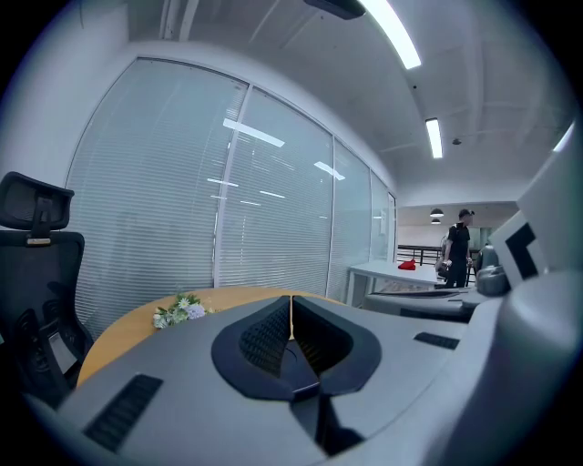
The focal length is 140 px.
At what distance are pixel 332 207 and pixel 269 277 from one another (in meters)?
0.937

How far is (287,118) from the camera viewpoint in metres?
1.050

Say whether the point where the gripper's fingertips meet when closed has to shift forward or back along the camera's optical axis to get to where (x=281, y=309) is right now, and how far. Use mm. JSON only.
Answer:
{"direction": "back", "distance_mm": 22}

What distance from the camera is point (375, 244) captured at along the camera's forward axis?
215.3 cm

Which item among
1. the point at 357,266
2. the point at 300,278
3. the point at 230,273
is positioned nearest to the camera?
the point at 230,273

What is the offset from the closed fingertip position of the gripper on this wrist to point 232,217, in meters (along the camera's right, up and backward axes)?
(-0.360, 0.143, -0.702)

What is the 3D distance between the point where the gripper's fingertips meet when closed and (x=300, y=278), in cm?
108.6

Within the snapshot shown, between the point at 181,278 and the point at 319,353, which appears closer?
the point at 319,353

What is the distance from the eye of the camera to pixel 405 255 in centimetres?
319.1

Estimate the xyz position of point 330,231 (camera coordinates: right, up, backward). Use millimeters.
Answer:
(410, -2, -1367)

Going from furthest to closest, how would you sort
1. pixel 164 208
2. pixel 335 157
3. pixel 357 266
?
1. pixel 357 266
2. pixel 335 157
3. pixel 164 208

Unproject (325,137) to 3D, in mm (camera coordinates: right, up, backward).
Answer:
(405, 1063, -1361)

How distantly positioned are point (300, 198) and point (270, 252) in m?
0.506

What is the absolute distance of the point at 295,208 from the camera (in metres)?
1.099

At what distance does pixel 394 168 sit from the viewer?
10.525 ft

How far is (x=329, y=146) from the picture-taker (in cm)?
139.2

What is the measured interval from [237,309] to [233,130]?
3.549 feet

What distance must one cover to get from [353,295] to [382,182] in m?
2.295

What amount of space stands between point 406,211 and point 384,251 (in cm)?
204.4

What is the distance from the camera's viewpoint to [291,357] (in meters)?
0.230

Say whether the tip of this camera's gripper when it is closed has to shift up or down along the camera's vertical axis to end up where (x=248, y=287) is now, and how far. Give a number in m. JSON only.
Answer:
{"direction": "down", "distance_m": 0.297}

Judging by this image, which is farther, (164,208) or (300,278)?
(300,278)

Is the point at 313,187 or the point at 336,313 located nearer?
the point at 336,313

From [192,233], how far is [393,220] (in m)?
3.917

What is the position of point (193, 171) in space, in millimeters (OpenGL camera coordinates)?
(-552, 345, -662)

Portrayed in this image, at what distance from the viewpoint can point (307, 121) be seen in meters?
1.200

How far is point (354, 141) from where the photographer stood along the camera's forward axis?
5.884ft
